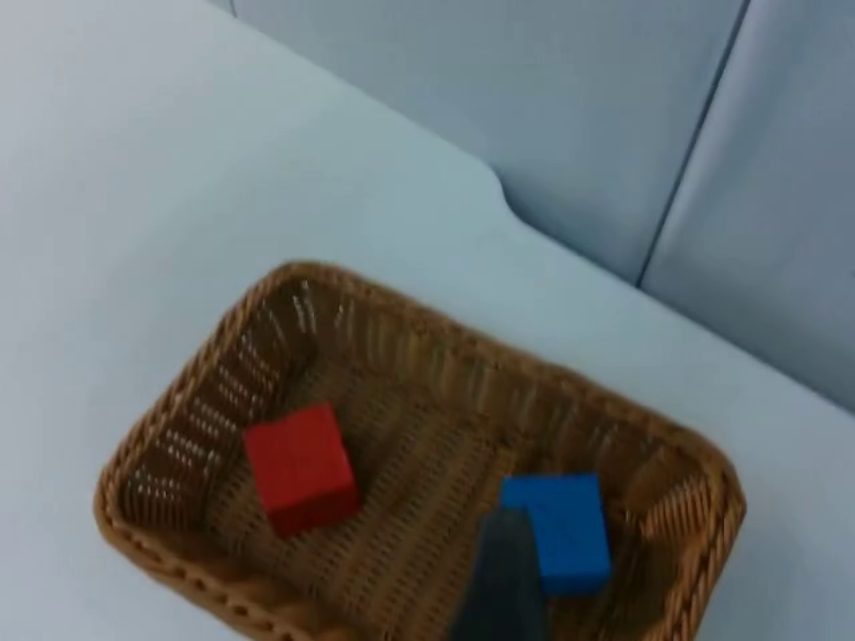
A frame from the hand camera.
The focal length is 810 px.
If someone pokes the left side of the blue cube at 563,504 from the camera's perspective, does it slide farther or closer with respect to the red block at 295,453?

farther

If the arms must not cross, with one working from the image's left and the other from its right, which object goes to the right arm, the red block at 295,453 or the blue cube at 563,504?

the blue cube

